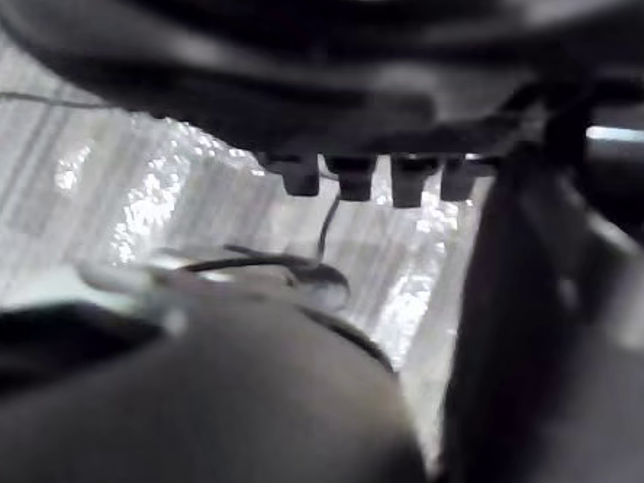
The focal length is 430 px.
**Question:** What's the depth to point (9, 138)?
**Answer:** Around 66.9 centimeters

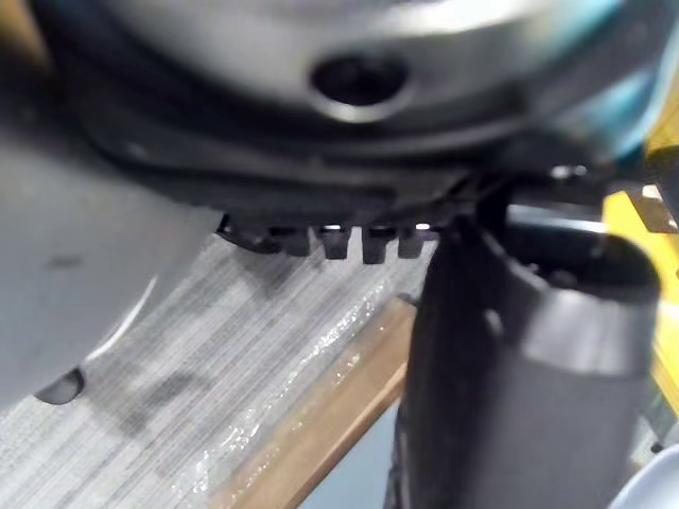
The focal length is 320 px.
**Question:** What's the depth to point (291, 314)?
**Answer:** Around 64.5 centimeters

